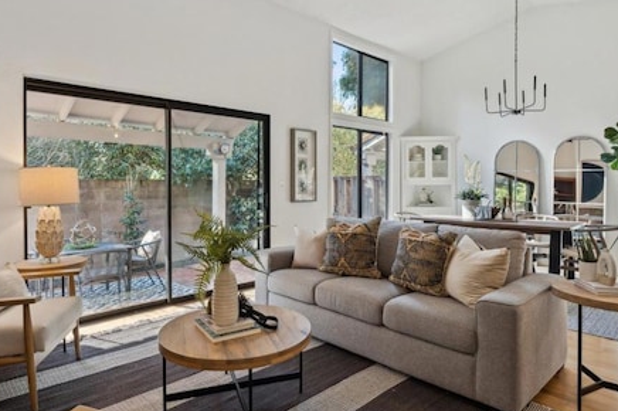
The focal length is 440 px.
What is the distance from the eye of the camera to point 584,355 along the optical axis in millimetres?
3266

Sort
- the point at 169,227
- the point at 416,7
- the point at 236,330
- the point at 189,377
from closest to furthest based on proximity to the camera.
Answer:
1. the point at 236,330
2. the point at 189,377
3. the point at 169,227
4. the point at 416,7

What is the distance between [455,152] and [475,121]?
23.7 inches

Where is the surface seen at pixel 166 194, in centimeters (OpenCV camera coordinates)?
(-140, -11, 428)

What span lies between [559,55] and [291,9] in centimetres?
396

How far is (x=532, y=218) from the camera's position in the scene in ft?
17.2

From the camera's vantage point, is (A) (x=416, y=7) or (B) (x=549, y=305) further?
(A) (x=416, y=7)

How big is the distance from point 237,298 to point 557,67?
6086 millimetres

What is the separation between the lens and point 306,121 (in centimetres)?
562

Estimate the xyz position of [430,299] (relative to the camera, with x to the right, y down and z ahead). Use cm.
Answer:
(76, 58, 281)

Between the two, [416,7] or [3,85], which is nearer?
[3,85]

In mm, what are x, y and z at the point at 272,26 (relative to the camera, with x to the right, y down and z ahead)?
(-433, -2143, 5082)

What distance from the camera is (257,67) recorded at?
16.3 ft

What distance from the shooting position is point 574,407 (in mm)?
2504

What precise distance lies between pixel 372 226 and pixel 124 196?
90.1 inches

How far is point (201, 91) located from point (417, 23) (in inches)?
137

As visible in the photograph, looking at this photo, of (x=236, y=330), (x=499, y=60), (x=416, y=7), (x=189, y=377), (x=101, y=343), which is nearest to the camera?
(x=236, y=330)

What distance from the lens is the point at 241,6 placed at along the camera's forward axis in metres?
4.72

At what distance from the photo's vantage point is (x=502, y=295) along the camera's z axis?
244 cm

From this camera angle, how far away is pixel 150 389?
2.66 metres

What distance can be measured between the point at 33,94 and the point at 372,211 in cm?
497

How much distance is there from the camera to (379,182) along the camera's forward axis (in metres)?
7.14

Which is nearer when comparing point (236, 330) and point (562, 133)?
point (236, 330)
